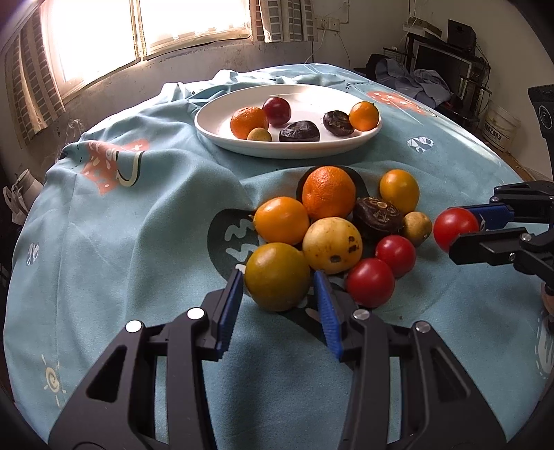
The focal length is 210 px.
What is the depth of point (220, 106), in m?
0.298
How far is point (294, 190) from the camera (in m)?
0.175
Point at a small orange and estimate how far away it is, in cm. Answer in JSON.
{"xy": [328, 189], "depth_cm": 14.3}
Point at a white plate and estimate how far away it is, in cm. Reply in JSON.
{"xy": [310, 102], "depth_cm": 33.8}
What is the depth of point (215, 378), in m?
0.090
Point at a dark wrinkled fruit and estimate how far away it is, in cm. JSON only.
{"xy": [304, 130], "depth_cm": 20.9}
